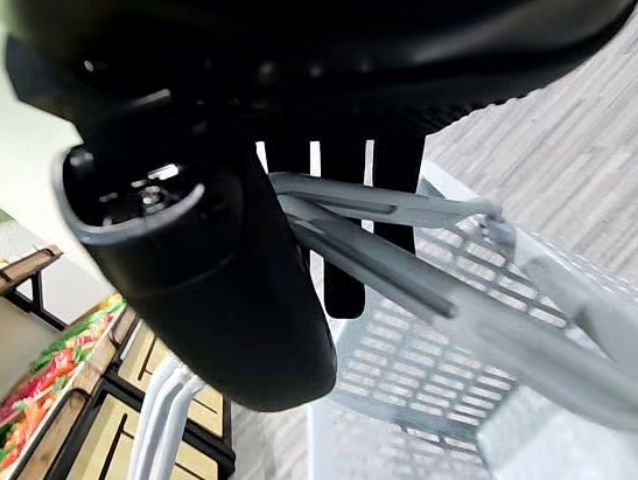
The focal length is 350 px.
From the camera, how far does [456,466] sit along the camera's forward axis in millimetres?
316

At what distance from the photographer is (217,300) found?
0.207 feet

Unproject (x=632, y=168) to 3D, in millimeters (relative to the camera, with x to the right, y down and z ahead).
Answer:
(792, -179, 906)

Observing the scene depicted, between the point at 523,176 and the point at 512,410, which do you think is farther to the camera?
the point at 523,176

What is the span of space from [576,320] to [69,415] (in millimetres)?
1183

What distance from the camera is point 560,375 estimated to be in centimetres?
7.9

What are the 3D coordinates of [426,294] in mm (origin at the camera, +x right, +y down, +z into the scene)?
(25, 13, 82)

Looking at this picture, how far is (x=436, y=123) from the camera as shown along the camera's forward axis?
7.5cm

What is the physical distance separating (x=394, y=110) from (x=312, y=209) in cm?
3.6

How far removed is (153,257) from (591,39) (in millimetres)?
81

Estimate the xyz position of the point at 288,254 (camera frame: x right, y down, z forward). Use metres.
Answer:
(-0.006, 0.003, 0.068)

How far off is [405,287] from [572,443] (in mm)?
343

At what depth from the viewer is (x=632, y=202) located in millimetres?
842

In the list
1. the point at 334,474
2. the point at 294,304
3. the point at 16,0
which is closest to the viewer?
the point at 16,0

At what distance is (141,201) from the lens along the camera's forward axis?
0.187ft

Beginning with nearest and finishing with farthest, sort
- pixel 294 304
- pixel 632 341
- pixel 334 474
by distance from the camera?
1. pixel 294 304
2. pixel 632 341
3. pixel 334 474

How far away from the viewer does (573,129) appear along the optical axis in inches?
47.33

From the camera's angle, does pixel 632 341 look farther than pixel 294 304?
Yes

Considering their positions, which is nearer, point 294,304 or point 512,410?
point 294,304

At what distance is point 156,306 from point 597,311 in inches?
5.62

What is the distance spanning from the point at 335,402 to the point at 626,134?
1.171 meters

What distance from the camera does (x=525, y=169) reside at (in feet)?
4.083

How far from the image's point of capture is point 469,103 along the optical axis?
66 mm
